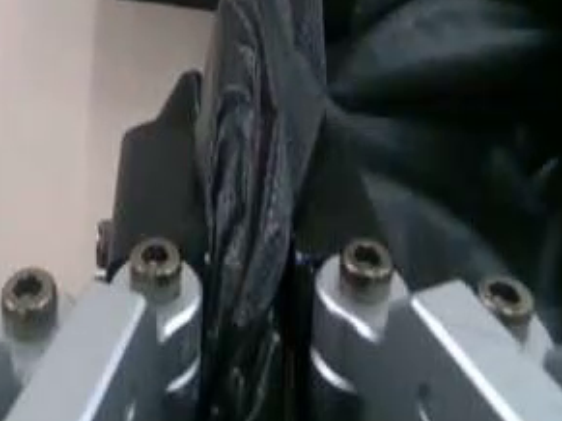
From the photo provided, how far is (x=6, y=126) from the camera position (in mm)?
413

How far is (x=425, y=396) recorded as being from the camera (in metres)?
0.088

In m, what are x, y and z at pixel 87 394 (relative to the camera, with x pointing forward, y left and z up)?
(0.071, 0.022, -0.016)

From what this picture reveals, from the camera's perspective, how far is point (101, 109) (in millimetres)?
433

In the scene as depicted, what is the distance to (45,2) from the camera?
39.7cm

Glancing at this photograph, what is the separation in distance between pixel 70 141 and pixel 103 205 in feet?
0.147

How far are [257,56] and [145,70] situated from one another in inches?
13.20

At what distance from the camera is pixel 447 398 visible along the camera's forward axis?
8.3cm

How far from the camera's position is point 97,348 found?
77mm

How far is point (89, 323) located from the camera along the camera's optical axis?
0.081 meters

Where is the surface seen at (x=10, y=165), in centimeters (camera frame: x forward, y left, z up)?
(42.2, 19.3, 2.3)

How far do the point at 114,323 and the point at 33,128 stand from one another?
0.376m

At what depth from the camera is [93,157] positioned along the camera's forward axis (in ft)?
1.449

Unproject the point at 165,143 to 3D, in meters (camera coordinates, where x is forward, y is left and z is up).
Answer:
(0.120, 0.023, 0.010)

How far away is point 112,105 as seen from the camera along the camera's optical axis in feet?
1.427
